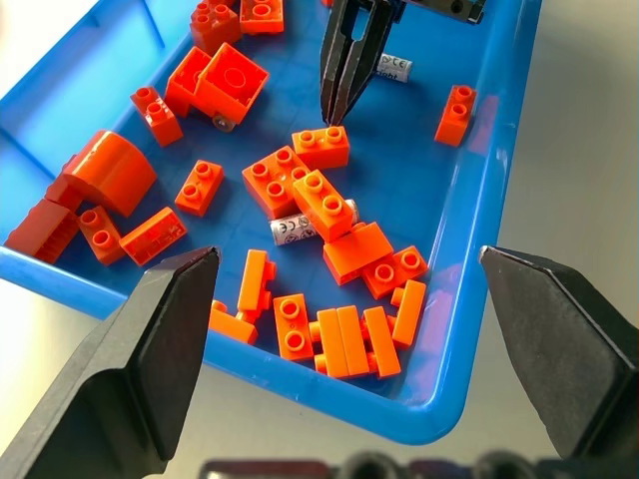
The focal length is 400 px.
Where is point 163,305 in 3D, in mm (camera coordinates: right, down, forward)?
(-28, 12, 69)

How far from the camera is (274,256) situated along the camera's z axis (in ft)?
0.650

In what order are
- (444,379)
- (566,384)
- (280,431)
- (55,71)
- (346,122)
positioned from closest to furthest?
(566,384) → (444,379) → (280,431) → (55,71) → (346,122)

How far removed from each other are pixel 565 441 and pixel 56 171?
0.763ft

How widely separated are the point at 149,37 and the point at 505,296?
0.808 ft

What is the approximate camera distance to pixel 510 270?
8.5 cm

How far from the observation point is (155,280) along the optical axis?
7.4cm

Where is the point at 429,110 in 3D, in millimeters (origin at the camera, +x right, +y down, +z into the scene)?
(67, -80, 241)

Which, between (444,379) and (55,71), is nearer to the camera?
(444,379)

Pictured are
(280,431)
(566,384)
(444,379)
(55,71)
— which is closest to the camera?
(566,384)

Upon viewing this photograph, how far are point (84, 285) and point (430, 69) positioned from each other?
23.3 cm

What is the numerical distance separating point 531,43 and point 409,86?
0.072 meters

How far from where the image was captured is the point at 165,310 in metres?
0.068

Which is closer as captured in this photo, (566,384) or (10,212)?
(566,384)

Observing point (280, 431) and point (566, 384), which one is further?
point (280, 431)

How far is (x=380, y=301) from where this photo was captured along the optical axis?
187mm

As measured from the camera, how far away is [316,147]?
0.208m

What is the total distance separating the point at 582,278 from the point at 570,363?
0.051 feet

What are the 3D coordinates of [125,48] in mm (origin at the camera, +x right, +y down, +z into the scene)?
(-111, -109, 222)

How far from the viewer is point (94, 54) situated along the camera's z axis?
0.674 feet

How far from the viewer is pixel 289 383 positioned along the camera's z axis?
0.405ft

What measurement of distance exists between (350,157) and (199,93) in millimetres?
89

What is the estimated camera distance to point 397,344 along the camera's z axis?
17.0 centimetres
